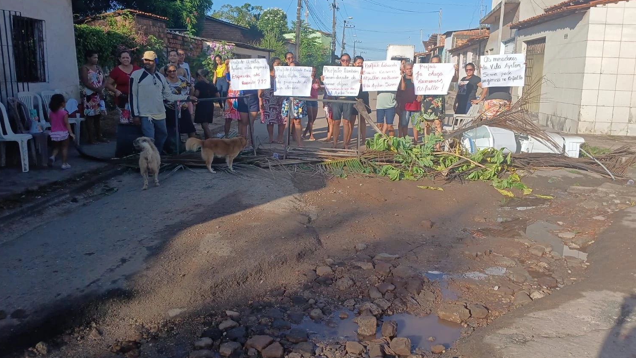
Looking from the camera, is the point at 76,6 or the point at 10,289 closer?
the point at 10,289

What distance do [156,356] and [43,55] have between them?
812 cm

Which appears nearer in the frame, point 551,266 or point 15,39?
point 551,266

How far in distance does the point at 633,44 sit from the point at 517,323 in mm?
10873

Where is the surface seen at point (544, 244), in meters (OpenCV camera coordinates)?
(2.27, 0.66, 5.09)

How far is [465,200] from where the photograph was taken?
262 inches

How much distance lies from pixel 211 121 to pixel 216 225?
4246mm

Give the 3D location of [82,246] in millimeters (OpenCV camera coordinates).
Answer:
(-2113, 610, 4548)

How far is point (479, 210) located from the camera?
6310 millimetres

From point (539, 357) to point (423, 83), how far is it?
624 cm

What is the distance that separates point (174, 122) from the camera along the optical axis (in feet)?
26.6

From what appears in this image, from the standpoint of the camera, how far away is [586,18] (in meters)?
11.8

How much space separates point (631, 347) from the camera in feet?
10.1

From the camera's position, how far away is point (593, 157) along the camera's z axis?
7788mm

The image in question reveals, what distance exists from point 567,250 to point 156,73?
18.3ft

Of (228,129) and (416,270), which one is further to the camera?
(228,129)

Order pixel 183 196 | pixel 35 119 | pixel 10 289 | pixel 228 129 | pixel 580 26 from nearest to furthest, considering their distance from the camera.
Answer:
pixel 10 289 → pixel 183 196 → pixel 35 119 → pixel 228 129 → pixel 580 26

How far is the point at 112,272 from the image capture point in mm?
4048

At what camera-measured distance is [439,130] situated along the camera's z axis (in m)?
8.73

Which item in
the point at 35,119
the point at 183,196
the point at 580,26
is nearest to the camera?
the point at 183,196

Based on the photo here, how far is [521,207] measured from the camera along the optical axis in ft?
21.1

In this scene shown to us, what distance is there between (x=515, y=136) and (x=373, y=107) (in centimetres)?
1555

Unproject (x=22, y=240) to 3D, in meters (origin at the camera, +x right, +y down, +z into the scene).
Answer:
(-2.75, 0.57, 4.71)
